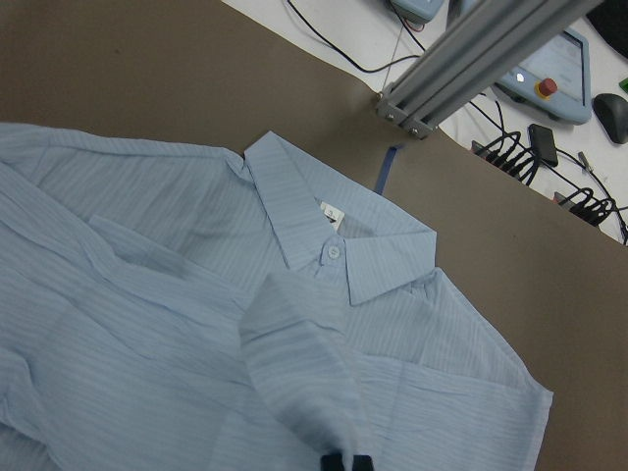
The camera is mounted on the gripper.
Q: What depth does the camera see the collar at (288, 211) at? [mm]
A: 417 mm.
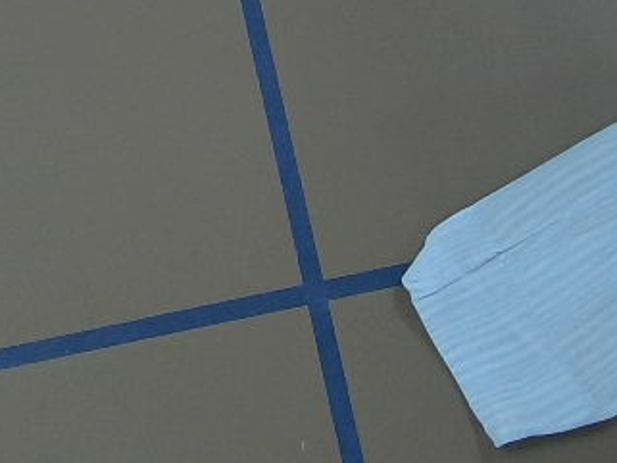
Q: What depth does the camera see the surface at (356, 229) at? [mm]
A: 441 mm.
